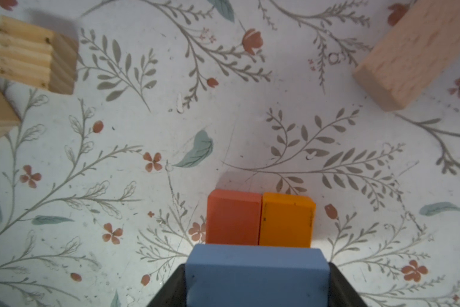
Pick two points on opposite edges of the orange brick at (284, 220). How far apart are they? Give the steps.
Actual size ~ 2.8 cm
Edges: (261, 219), (313, 222)
Size in the image = sqrt((313 - 261)**2 + (222 - 219)**2) = 52 px
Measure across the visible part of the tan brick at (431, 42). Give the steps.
Actual size ~ 3.1 cm
Edges: (404, 15), (451, 63)
Size in the image = sqrt((451 - 404)**2 + (63 - 15)**2) = 67 px
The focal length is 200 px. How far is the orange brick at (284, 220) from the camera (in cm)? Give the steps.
Distance = focal length * actual size / size in the image = 200 * 2.8 / 52 = 10.8 cm
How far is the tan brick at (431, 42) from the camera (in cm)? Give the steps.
Distance = focal length * actual size / size in the image = 200 * 3.1 / 67 = 9.3 cm
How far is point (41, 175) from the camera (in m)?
0.13
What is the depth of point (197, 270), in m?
0.08
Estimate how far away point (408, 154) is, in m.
0.11
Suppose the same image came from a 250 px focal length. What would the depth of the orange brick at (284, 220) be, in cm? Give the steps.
Distance = focal length * actual size / size in the image = 250 * 2.8 / 52 = 13.5 cm
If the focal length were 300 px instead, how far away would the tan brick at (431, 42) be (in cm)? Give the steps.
Distance = focal length * actual size / size in the image = 300 * 3.1 / 67 = 13.9 cm
